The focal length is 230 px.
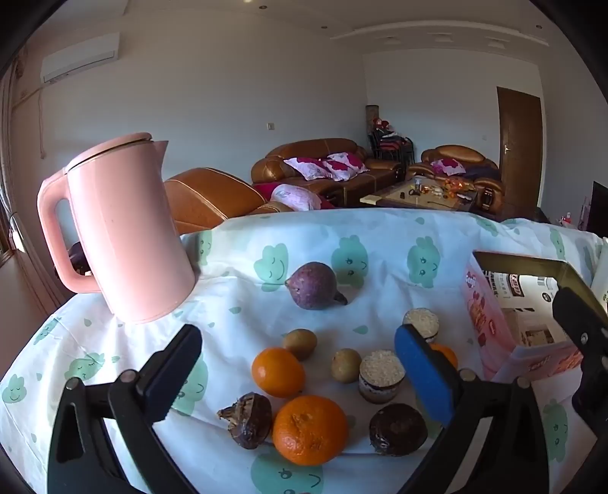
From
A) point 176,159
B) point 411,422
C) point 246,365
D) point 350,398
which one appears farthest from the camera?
point 176,159

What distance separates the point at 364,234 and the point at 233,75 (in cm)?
268.6

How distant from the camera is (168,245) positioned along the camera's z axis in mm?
251

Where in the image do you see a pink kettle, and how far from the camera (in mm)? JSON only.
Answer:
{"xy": [125, 236], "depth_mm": 199}

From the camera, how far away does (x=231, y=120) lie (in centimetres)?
209.6

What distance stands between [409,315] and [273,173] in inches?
93.50

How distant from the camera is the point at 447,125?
2.91 metres

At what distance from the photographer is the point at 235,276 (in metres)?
0.29

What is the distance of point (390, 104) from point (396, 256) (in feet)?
15.12

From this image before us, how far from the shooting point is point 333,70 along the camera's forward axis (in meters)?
2.85

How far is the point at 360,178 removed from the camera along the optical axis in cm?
256.0

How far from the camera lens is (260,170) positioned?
94.38 inches

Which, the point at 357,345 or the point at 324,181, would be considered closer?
the point at 357,345

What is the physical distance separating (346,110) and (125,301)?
4197 mm

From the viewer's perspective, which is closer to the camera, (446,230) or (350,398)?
(350,398)

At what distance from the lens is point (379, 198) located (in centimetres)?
160.6

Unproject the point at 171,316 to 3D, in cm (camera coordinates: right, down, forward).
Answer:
(-15.0, 6.8, 24.4)

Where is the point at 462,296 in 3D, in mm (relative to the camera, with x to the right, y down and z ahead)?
(192, 43, 218)

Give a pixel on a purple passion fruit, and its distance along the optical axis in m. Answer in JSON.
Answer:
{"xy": [312, 285], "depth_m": 0.213}
